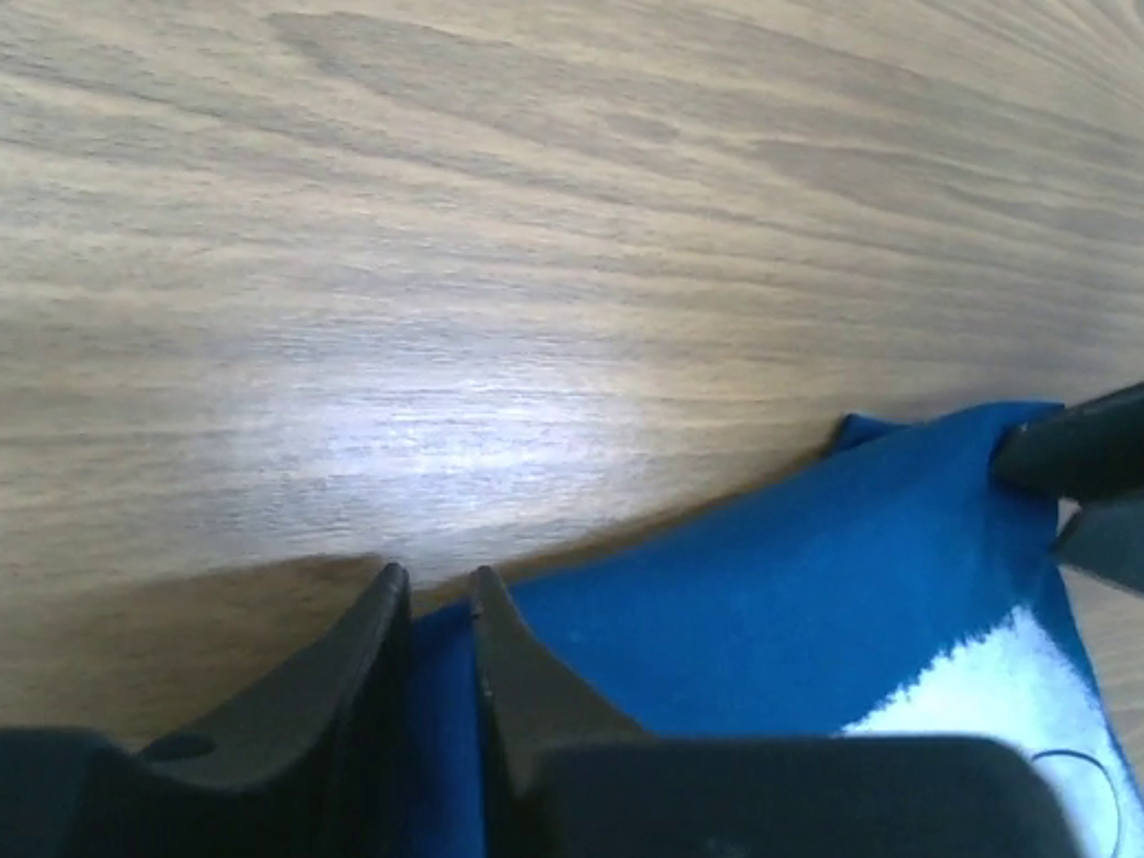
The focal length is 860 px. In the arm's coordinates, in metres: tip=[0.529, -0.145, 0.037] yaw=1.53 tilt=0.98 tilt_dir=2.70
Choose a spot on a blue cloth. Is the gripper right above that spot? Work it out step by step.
Blue cloth: pixel (801, 610)
Going straight down, the gripper lands at: (401, 577)
Gap right in the image ≈ 0.078 m
Gap up in the image ≈ -0.010 m
Image right, in the arm's axes = (cos(yaw), sin(yaw)) = (cos(1.53), sin(1.53)) = (0.041, 0.999)
Image up, in the arm's axes = (-sin(yaw), cos(yaw)) = (-0.999, 0.041)
Move = gap right × image right + gap up × image up = 0.078 × (0.041, 0.999) + (-0.010) × (-0.999, 0.041) = (0.013, 0.078) m
New position = tip + move = (0.529, -0.145) + (0.013, 0.078) = (0.542, -0.067) m
Length of the move = √(0.013² + 0.078²) = 0.079 m
Lined up (within 0.02 m)? 0.079 ≥ 0.02, so no
